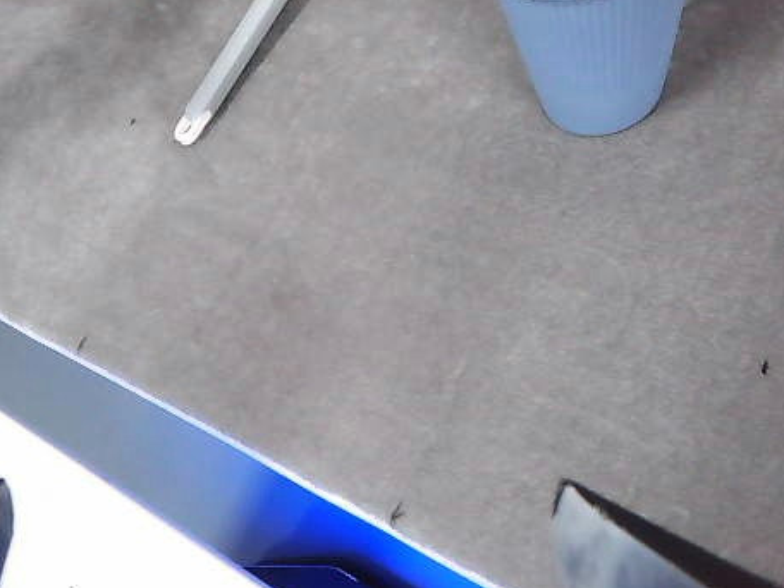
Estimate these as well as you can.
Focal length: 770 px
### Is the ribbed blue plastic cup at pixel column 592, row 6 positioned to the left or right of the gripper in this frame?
Right.

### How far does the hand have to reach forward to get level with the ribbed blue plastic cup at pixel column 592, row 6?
Approximately 19.7 centimeters.

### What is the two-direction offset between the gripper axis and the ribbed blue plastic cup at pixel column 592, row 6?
Right by 11.3 centimeters; up by 8.6 centimeters.

